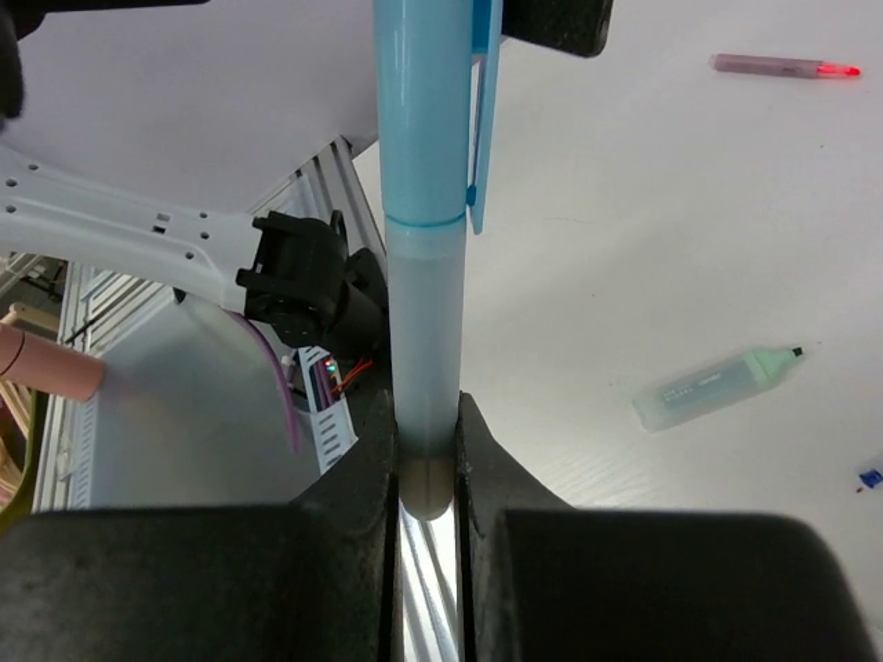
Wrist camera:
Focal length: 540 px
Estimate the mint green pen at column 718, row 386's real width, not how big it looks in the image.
Roughly 2.7 cm

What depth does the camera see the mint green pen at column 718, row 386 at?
Roughly 33.5 cm

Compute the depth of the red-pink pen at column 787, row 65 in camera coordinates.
Roughly 40.1 cm

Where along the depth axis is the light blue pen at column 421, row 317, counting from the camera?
Roughly 9.8 cm

